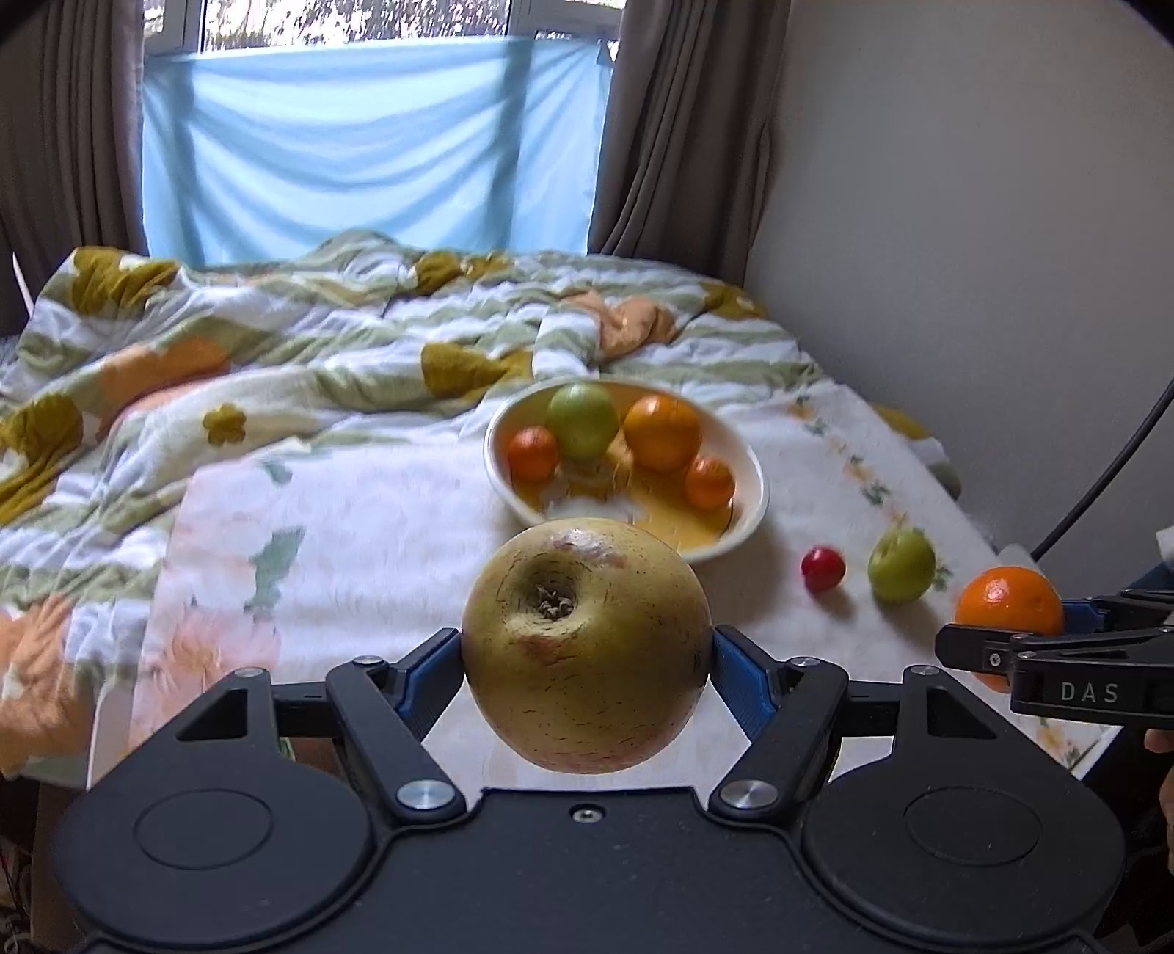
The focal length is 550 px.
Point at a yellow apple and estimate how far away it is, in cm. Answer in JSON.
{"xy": [585, 627], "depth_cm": 11.3}
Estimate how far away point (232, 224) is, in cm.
108.4
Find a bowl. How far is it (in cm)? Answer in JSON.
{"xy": [523, 409], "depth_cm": 39.2}
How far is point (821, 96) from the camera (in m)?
0.924
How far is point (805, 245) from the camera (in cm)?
113.4
